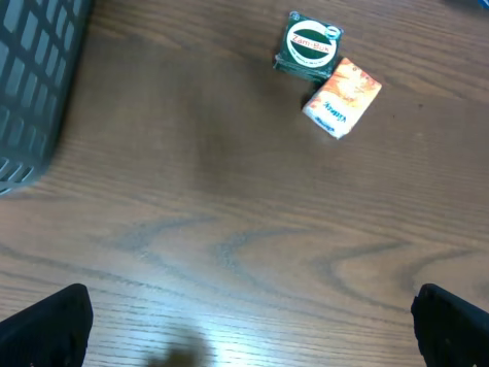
how much further does the gripper need to advance to be level with the orange-and-white snack packet @ (335, 108)
Use centimeters. Just the number. 28.3
What side-to-side motion aligns the claw with the orange-and-white snack packet @ (335, 108)? Use centimeters. right by 9.0
